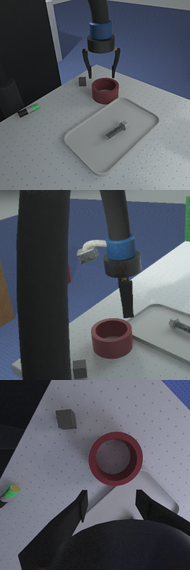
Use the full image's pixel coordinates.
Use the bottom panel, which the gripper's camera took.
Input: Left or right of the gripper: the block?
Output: left
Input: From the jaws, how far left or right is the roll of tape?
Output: right 4.5 cm
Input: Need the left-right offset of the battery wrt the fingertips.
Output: left 23.3 cm
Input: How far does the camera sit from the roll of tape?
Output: 21.0 cm
